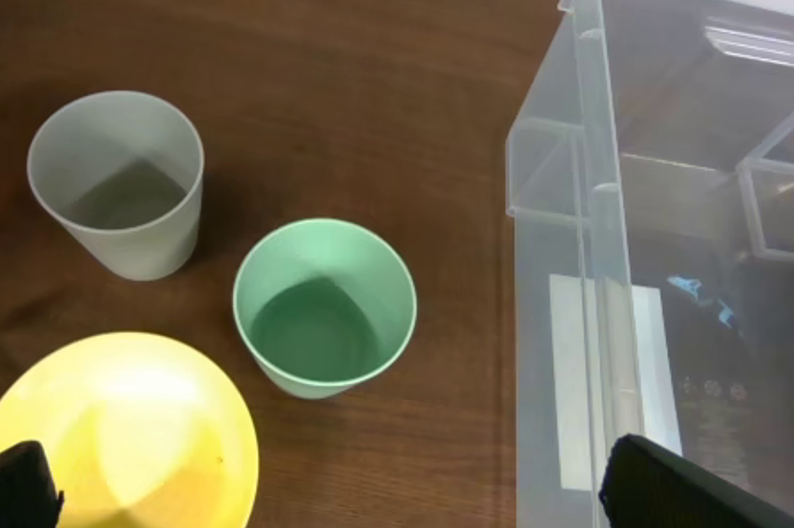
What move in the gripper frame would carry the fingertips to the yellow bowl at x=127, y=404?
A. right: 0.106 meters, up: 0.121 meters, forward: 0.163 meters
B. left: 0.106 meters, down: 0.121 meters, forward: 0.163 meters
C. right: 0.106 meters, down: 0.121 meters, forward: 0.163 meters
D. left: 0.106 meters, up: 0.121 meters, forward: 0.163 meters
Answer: B
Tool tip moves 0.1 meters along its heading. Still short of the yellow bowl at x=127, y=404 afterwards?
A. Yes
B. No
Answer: A
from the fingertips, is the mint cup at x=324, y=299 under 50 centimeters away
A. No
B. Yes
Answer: B
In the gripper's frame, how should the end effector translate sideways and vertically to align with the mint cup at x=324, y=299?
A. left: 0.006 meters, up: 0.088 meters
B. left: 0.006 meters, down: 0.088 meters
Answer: B
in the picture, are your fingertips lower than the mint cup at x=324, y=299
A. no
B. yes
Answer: B
